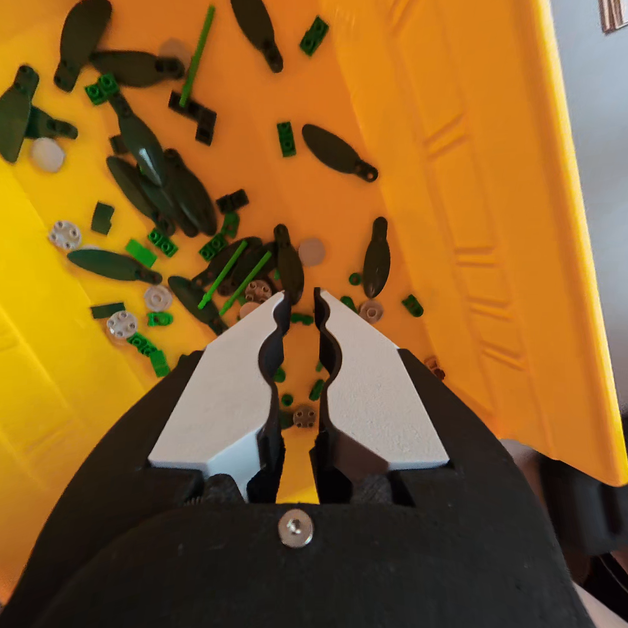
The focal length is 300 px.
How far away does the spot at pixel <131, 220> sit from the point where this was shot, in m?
0.17 m.
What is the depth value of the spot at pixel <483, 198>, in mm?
110 mm.
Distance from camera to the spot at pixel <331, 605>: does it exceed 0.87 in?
Yep.
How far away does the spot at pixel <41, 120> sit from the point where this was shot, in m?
0.15 m.
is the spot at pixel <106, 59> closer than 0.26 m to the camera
Yep.
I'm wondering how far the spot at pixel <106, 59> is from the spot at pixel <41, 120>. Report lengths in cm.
5 cm.
